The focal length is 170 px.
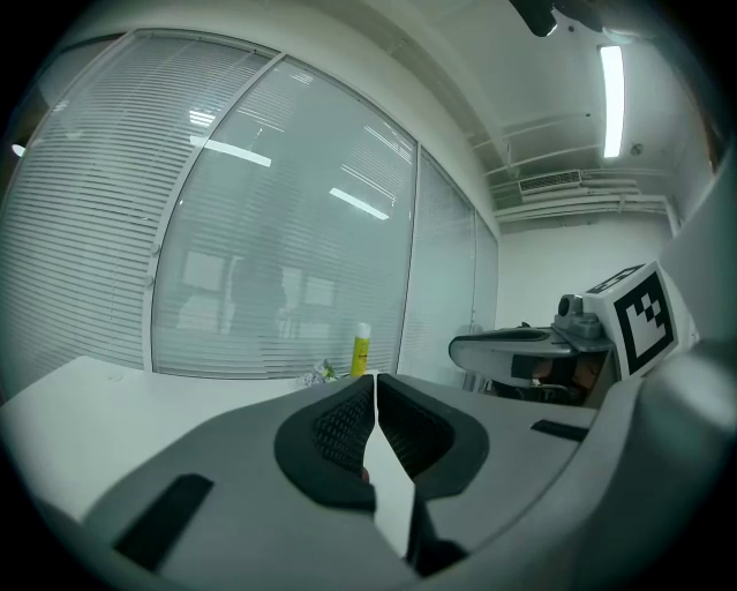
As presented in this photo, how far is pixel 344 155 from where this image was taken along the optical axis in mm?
704

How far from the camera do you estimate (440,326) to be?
1.233 m

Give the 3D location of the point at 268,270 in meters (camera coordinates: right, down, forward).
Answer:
(-0.348, -0.086, 0.554)

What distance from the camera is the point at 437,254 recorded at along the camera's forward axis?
118.8 cm

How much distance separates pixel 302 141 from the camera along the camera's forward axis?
0.577m

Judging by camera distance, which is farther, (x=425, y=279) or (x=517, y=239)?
(x=517, y=239)

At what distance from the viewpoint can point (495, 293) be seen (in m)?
2.272

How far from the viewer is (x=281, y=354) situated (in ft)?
1.932

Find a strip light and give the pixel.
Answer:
(610, 98)

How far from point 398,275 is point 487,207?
2.229 meters

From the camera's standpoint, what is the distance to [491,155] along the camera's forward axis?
1898mm

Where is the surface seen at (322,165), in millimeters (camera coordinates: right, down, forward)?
(-202, -568, 644)

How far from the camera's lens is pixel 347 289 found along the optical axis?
756mm

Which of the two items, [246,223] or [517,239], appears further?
[517,239]

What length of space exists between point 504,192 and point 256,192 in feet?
11.411

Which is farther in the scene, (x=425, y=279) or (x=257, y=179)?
(x=425, y=279)

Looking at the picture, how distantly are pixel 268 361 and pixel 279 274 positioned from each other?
1.049 feet

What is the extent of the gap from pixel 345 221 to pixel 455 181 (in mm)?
1368
